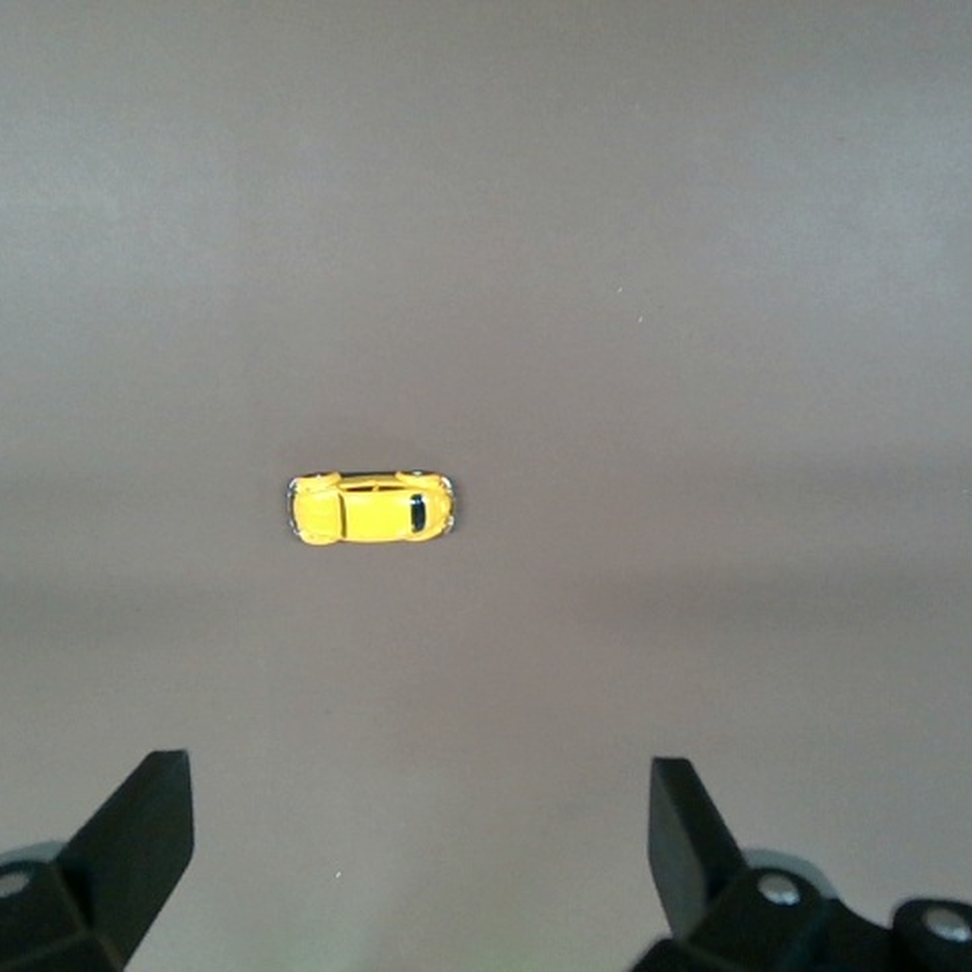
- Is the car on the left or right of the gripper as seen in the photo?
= left
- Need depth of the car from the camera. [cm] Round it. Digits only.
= 51
